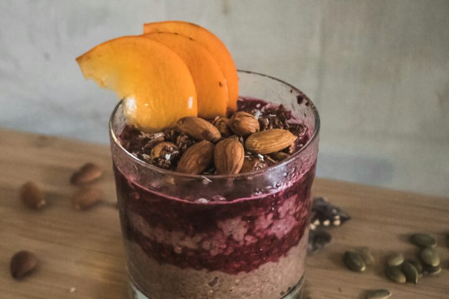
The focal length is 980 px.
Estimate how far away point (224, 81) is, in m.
0.384
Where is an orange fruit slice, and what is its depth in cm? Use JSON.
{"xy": [143, 80], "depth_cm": 38.2}
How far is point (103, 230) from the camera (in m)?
0.480
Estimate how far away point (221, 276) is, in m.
0.376
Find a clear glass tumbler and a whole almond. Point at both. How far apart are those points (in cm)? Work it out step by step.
Clear glass tumbler: pixel (218, 239), depth ~ 36.4 cm
Whole almond: pixel (269, 141), depth ~ 36.4 cm
Gap across the image ~ 4.1 cm
Depth gap = 36.4 - 36.4 = 0.0 cm
Total distance = sqrt(gap across the image**2 + depth gap**2) = sqrt(4.1**2 + 0.0**2) = 4.1 cm
